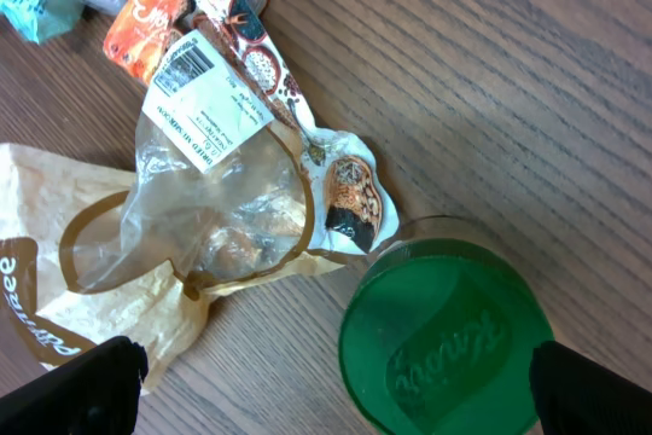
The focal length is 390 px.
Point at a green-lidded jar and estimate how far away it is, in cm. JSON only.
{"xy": [446, 325], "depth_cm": 11.7}
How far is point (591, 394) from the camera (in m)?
0.073
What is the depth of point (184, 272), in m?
0.184
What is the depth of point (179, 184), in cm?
16.0
